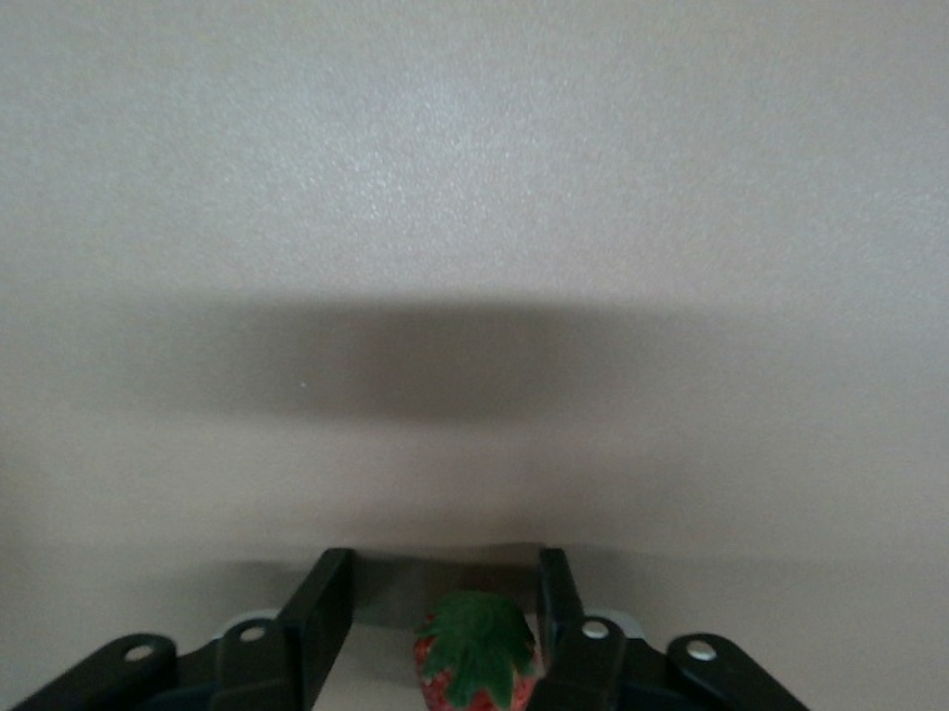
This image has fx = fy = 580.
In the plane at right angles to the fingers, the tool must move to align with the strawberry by 10 millimeters right and 1 millimeter down.
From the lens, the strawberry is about 132 millimeters away.
